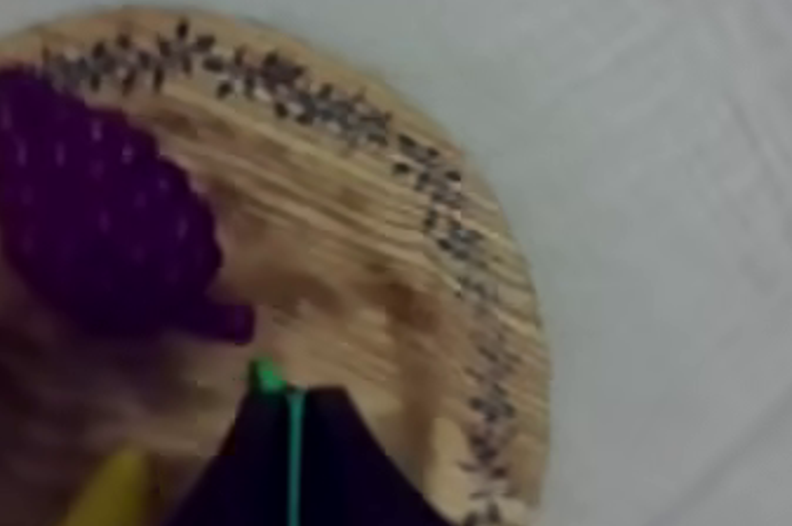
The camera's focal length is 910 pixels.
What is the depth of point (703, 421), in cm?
37.5
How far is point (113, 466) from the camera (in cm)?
33.0
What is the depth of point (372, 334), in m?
0.363
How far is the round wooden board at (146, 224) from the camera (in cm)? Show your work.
True size ~ 18.2 cm
Endpoints: (137, 9), (158, 462)
Size in the image = sqrt((158 - 137)**2 + (462 - 9)**2) = 453 px
Depth = focal length * true size / size in the image = 910 * 18.2 / 453 = 36.6 cm
